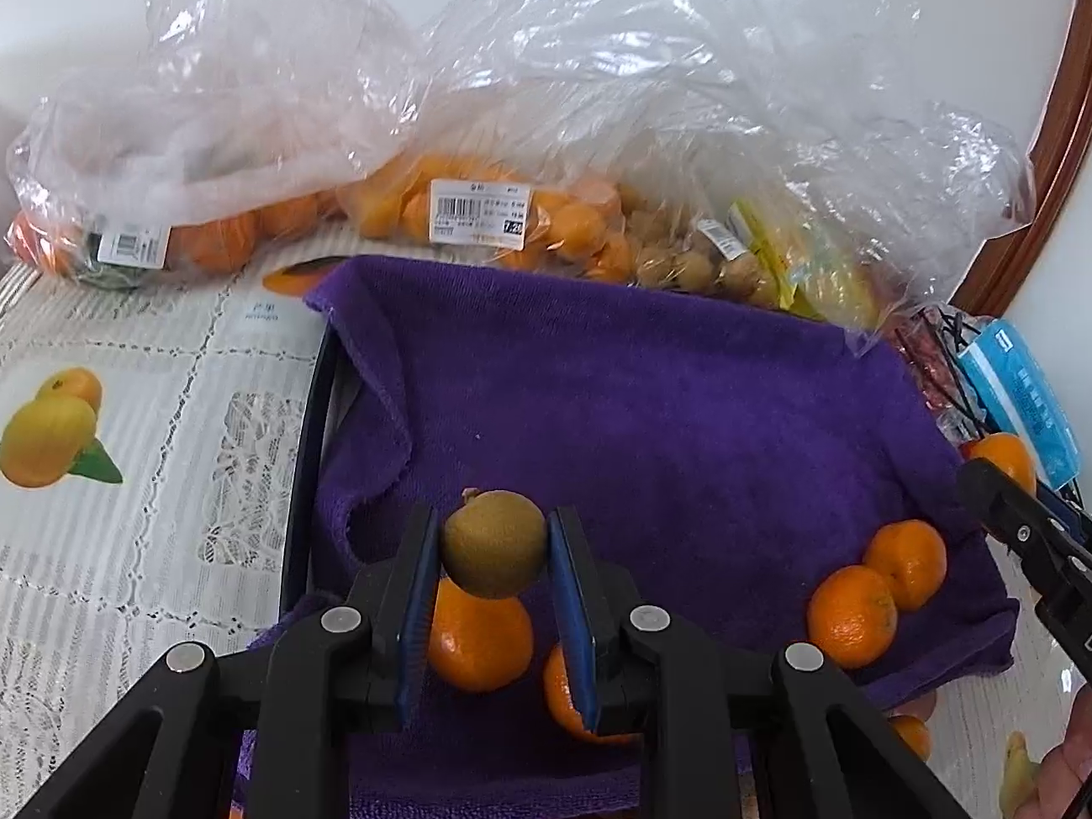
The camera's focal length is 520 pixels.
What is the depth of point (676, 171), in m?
0.262
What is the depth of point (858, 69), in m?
0.127
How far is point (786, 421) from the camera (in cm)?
24.6
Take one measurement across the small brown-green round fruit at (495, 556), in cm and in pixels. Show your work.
Physical span ≈ 2.5 cm
Endpoints: (495, 490), (495, 599)
Apparent span = 599 - 490 = 109 px
